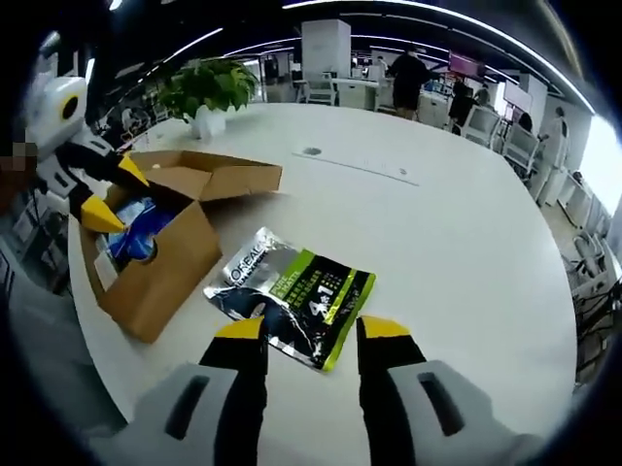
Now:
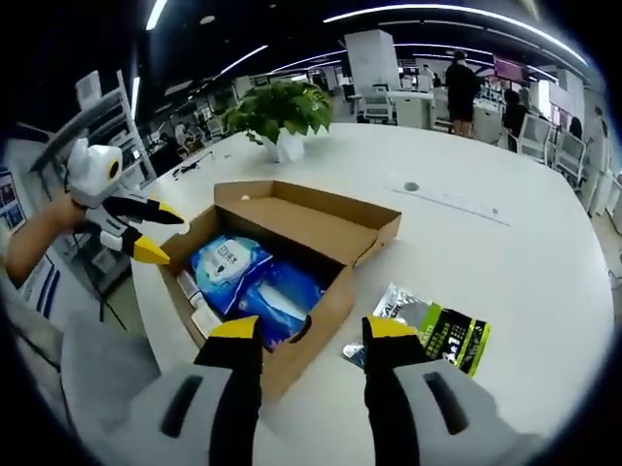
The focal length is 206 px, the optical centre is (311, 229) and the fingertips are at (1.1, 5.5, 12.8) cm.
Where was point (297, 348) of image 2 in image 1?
[151, 274]
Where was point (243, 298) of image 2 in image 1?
[130, 243]
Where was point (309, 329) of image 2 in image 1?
[157, 255]
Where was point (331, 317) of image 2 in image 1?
[189, 254]
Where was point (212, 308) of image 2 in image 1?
[110, 254]
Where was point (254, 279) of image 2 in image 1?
[141, 227]
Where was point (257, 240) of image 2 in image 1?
[152, 197]
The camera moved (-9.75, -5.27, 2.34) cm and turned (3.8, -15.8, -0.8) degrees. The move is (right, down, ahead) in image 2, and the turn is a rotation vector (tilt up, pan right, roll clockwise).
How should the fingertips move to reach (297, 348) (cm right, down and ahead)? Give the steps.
Same point in image 1: (151, 274)
Lens distortion: too large to triangulate
Estimated depth ≈ 15.8 cm
Right of the camera ≈ -1.2 cm
Down from the camera ≈ 10.4 cm
Offset = (right, down, depth) − fingertips = (-1.2, 10.4, 15.8) − (1.1, 5.5, 12.8) = (-2.3, 4.9, 3.0) cm
Between the fingers? no
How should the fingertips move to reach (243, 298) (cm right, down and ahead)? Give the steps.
Same point in image 1: (130, 243)
Lens distortion: too large to triangulate
Estimated depth ≈ 22.2 cm
Right of the camera ≈ -8.0 cm
Down from the camera ≈ 8.1 cm
Offset = (right, down, depth) − fingertips = (-8.0, 8.1, 22.2) − (1.1, 5.5, 12.8) = (-9.1, 2.6, 9.4) cm
Between the fingers? no
